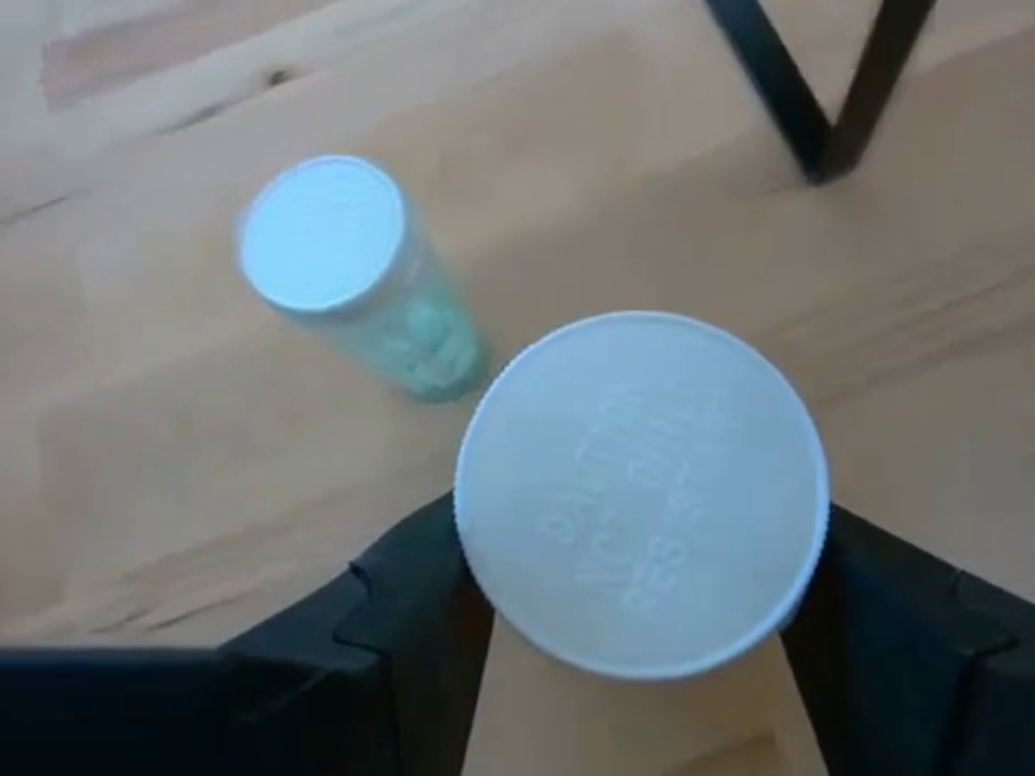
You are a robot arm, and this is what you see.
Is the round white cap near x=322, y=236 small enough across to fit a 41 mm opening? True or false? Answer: True.
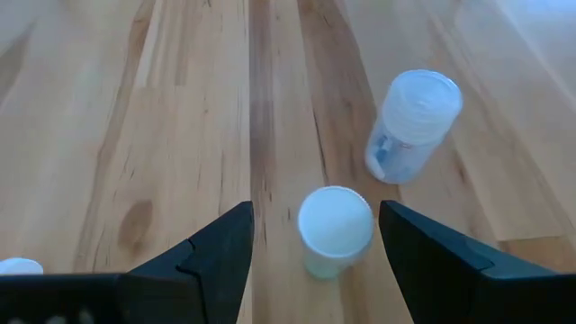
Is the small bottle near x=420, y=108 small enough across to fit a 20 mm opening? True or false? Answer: False.
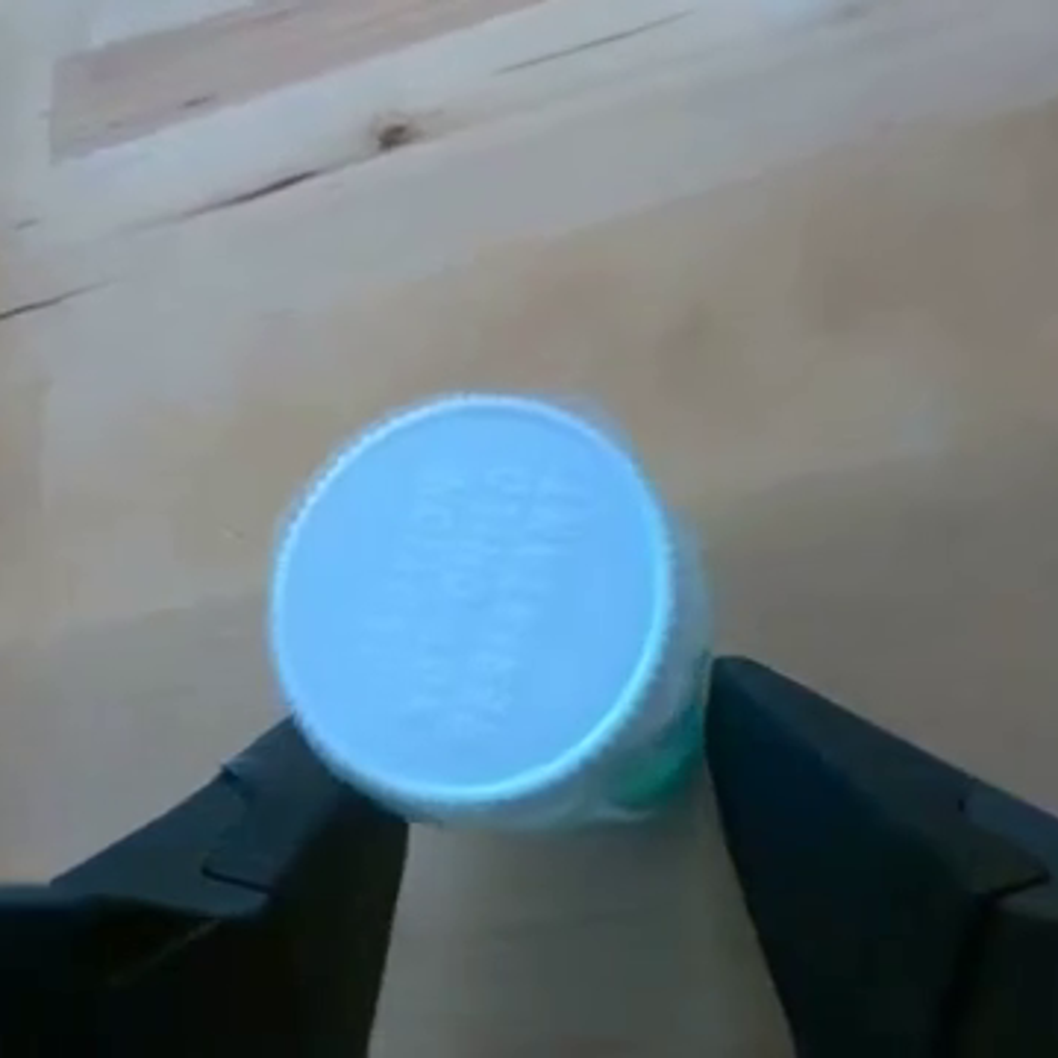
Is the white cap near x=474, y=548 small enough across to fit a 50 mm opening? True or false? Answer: True.
